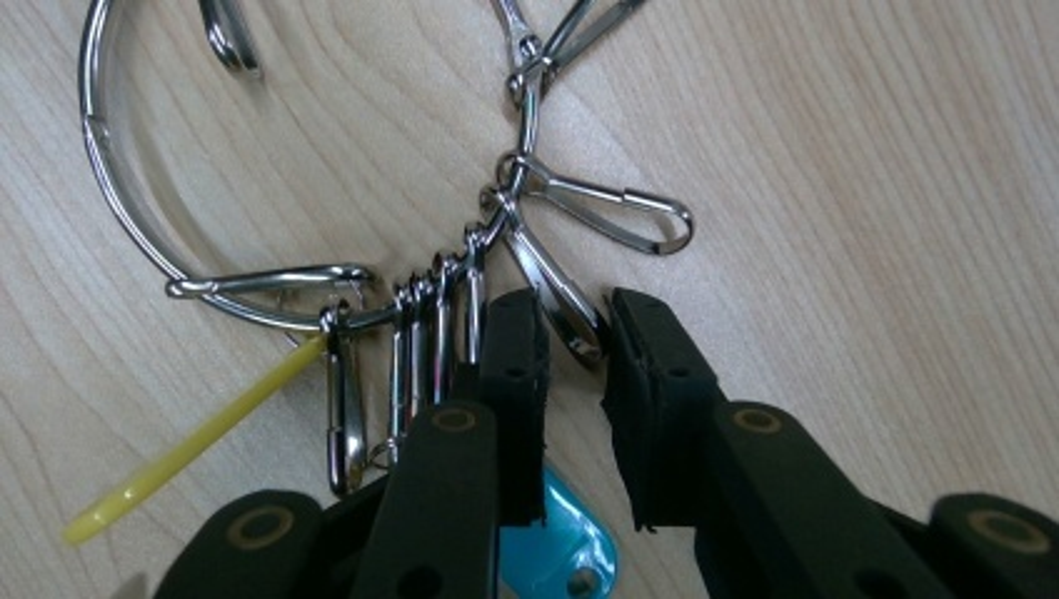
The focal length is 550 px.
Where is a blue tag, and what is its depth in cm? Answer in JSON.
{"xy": [563, 535], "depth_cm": 11.1}
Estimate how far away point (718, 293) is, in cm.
11.1
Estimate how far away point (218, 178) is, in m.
0.11
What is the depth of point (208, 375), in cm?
10.9
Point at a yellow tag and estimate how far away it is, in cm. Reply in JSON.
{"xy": [188, 450], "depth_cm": 10.8}
